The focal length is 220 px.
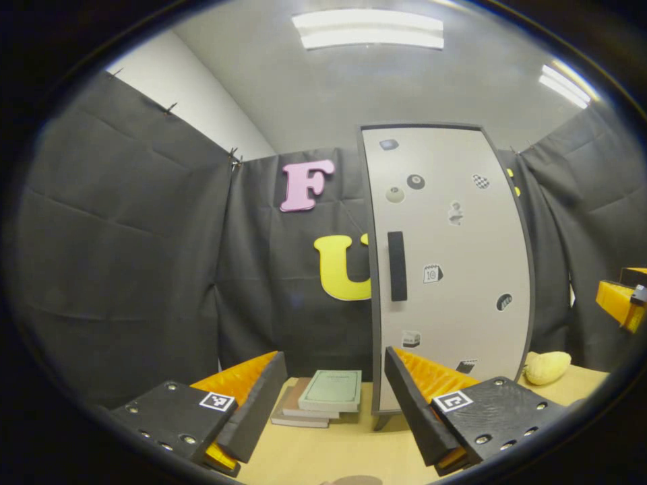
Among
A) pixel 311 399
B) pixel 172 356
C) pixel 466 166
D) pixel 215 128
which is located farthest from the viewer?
pixel 215 128

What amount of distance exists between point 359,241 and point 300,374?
739 mm

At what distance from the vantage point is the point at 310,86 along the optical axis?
164.7 centimetres

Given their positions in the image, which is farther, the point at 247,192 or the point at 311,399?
the point at 247,192

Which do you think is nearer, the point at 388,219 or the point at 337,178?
the point at 388,219

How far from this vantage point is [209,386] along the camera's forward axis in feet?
0.265

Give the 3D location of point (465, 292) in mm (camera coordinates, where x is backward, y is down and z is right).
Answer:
(-346, 110, 277)

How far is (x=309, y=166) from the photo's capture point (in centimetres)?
113.9

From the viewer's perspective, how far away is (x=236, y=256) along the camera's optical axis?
99.6 cm

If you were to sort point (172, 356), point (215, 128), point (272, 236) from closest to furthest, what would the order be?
point (172, 356)
point (272, 236)
point (215, 128)

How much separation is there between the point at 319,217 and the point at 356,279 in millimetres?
373

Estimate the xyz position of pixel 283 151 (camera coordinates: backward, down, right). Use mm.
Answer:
(-2860, -1498, -598)

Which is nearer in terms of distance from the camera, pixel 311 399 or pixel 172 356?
pixel 311 399

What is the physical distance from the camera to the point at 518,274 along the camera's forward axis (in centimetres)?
32.2

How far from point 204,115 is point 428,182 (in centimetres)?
187.4

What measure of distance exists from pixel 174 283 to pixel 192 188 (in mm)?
543

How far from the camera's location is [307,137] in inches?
98.69

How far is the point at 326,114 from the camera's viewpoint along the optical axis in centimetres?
208.0

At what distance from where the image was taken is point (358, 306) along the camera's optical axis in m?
0.833

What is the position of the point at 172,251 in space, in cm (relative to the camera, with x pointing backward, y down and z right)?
(-78.5, 4.3, -66.7)

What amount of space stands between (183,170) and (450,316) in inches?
49.22

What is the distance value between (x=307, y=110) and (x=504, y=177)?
91.42 inches

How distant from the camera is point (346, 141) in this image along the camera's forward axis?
2.515m
